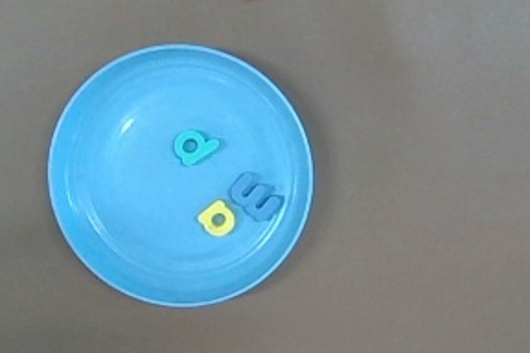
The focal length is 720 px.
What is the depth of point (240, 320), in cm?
57.8
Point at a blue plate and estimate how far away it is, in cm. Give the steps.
Location: (177, 129)
Opposite edges: (48, 176), (311, 176)
Size in the image = 311 - 48 = 263 px
True size ≈ 19.8 cm
Depth = focal length × true size / size in the image = 720 × 19.8 / 263 = 54.2 cm
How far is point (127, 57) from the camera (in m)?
0.521
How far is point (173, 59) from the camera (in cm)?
53.3
